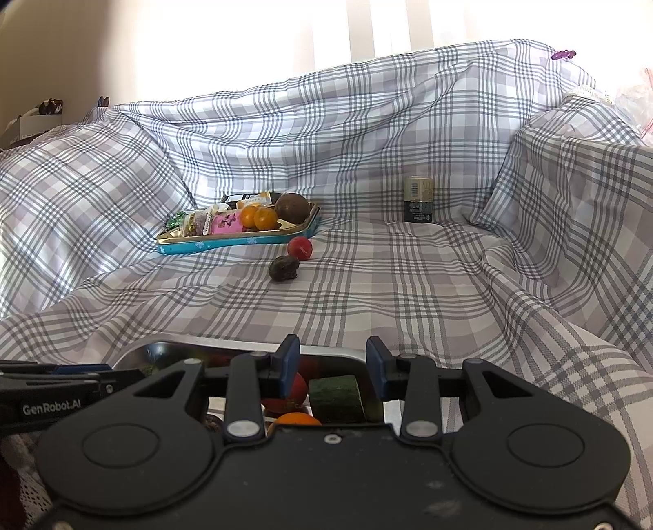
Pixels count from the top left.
Input: Depth of point x=272, y=179 from the viewer (inches)?
Output: 25
Input: Depth of point x=590, y=205 from the viewer (inches)?
Output: 9
Input: Depth of point x=318, y=64 from the viewer (inches)?
Output: 22
Input: Depth of point x=323, y=172 from the viewer (inches)?
Output: 25
Input: Depth of point x=216, y=68 from the viewer (inches)?
Output: 22
Input: Depth of point x=288, y=218 from the viewer (inches)?
Output: 20
